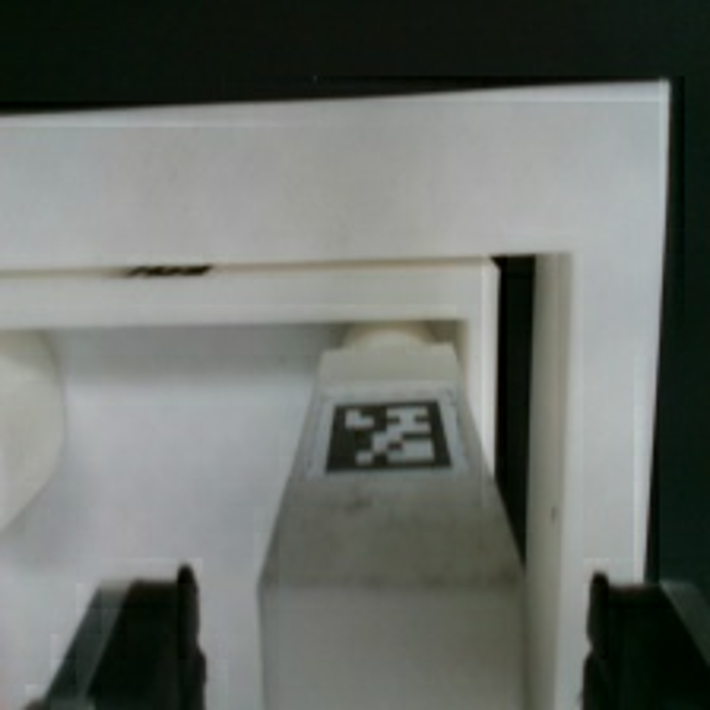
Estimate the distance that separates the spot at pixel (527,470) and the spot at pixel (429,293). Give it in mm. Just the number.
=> 50
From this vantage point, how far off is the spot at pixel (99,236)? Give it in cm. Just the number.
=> 11.8
